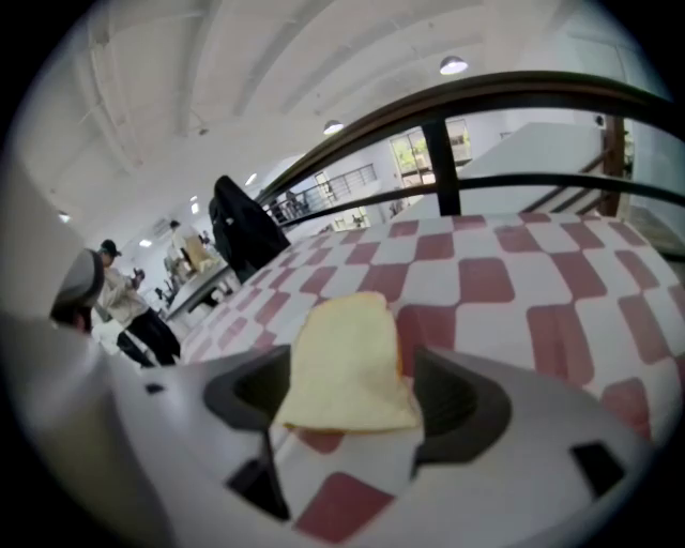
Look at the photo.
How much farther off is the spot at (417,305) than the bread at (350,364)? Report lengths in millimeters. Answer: 61 millimeters
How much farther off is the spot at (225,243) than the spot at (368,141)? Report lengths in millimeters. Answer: 303 millimeters
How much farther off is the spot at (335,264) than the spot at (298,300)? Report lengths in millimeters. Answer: 52 millimeters
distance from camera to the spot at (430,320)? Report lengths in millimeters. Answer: 156 millimeters
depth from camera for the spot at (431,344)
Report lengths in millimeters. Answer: 142 millimeters
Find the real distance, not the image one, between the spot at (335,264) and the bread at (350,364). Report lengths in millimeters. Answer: 244 millimeters
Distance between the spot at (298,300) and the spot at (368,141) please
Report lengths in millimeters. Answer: 440 millimeters
